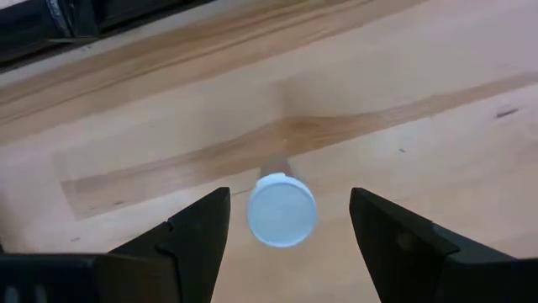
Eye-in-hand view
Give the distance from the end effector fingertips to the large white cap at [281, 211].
Approximately 1.4 centimeters
